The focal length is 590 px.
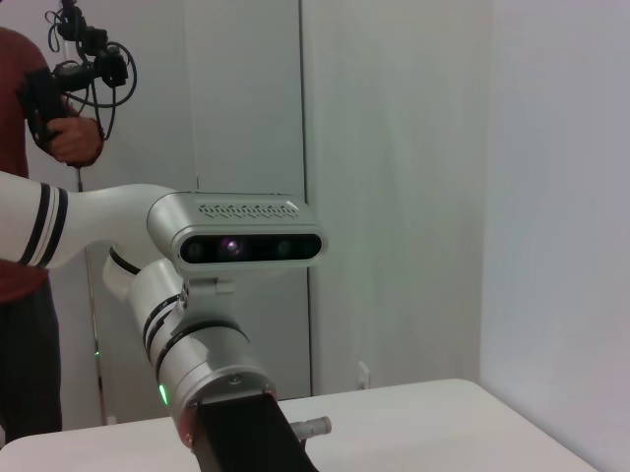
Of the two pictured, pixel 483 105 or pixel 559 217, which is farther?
pixel 483 105

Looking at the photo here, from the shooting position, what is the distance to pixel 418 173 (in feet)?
4.337

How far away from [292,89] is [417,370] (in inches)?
45.71

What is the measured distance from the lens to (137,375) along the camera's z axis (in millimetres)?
2191

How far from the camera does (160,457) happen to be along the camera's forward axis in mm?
638

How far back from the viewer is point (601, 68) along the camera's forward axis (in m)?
0.589

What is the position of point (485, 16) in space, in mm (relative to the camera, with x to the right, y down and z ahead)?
(284, -386, 1044)

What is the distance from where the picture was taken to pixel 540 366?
2.335ft

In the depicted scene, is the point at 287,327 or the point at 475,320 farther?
the point at 287,327

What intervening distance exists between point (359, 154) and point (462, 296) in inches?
24.42

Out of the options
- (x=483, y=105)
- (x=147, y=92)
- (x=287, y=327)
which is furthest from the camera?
(x=287, y=327)

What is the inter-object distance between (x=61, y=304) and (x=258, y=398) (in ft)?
6.569

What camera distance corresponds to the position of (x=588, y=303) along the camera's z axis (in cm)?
63.0

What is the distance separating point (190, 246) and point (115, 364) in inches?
81.36

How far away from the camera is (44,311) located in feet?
4.527

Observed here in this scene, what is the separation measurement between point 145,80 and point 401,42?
1.019 metres

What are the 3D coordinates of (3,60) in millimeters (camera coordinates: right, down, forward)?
(-644, -360, 1216)

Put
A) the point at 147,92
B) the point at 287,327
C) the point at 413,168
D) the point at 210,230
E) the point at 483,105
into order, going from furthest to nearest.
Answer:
the point at 287,327 > the point at 147,92 > the point at 413,168 > the point at 483,105 > the point at 210,230

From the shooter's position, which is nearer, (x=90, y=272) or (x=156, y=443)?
(x=156, y=443)

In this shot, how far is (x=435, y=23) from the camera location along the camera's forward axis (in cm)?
120.8

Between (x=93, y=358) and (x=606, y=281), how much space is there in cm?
192.8

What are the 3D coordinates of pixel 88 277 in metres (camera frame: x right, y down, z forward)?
(-0.810, 0.138, 2.079)

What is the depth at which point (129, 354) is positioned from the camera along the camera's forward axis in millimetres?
2171
